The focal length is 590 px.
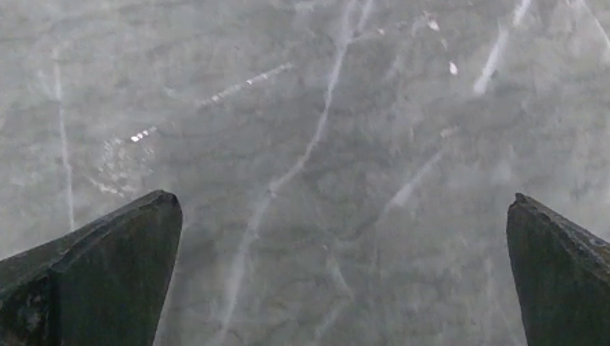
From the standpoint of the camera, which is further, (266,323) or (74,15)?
(74,15)

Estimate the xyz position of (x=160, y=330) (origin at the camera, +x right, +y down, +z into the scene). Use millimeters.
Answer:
(-37, 41, 162)

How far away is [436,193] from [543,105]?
1.79 inches

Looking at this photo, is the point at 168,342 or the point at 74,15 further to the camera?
the point at 74,15

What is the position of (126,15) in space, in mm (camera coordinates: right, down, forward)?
(-54, -48, 184)

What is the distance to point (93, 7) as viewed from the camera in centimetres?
18.5

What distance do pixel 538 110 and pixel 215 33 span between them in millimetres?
103

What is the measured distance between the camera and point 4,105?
177 millimetres

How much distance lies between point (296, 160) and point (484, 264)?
0.203 feet

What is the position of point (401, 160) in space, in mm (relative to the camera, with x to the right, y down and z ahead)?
(29, -4, 173)

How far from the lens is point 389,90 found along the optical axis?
0.18m

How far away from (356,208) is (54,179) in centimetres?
8.5

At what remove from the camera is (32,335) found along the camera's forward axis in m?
0.09

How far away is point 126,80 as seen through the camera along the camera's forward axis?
179 millimetres

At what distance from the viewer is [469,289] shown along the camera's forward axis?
16.4 cm

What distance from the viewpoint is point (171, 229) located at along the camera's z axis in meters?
0.15

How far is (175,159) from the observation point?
0.17 metres

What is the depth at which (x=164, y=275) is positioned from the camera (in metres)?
0.14

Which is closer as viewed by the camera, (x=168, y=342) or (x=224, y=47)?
(x=168, y=342)

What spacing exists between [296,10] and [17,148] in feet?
0.30
